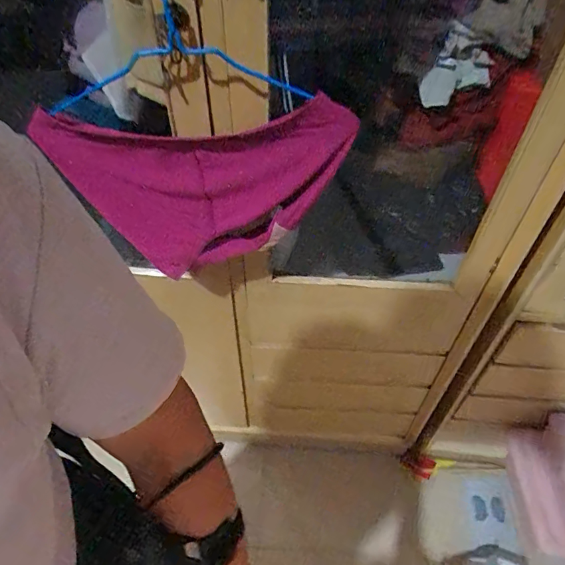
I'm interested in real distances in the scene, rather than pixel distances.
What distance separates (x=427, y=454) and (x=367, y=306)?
0.671 metres

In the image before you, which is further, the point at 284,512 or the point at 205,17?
the point at 284,512

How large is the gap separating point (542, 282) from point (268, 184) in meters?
0.507

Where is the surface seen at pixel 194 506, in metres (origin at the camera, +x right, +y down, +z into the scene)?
(-0.073, 0.186, 0.366)

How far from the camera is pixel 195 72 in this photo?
0.515m

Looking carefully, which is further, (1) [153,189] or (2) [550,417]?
(2) [550,417]

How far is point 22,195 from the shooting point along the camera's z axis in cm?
19.1

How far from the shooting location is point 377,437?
47.39 inches

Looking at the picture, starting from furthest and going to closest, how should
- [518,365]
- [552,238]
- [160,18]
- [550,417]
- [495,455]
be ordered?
[495,455] > [550,417] > [518,365] > [552,238] > [160,18]

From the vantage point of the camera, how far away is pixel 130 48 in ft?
1.738

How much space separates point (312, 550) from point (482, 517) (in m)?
0.479

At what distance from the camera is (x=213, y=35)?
48.0 centimetres

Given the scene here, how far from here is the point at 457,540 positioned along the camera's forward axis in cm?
124.0

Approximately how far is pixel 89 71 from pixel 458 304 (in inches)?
27.87

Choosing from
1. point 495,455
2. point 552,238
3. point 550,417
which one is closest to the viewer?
point 552,238

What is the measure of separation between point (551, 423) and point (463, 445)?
25.9cm

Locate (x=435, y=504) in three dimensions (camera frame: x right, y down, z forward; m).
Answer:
(0.446, 0.650, 1.292)

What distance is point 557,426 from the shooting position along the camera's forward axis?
105.3 centimetres

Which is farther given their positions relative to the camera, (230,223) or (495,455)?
(495,455)

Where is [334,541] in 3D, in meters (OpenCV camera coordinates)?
(0.143, 0.721, 1.230)

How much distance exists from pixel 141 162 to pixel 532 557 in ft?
4.369

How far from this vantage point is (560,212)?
685mm

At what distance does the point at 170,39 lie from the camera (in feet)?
1.560
